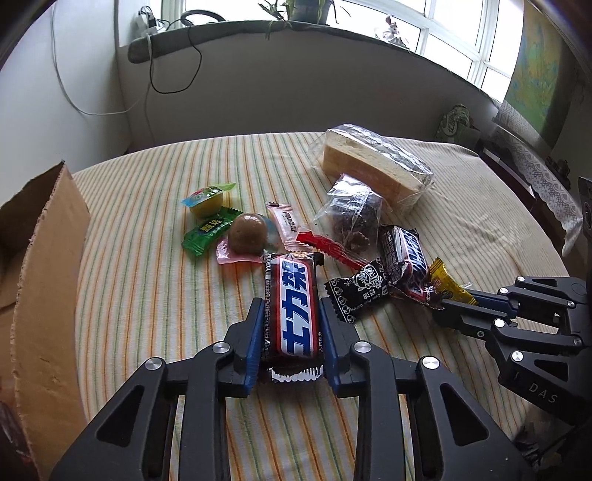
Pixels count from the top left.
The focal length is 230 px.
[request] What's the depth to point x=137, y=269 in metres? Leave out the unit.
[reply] 0.133
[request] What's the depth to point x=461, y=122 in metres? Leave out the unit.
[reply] 0.593
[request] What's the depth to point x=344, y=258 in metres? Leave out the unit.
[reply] 0.147
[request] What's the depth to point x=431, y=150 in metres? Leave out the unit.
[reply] 0.310
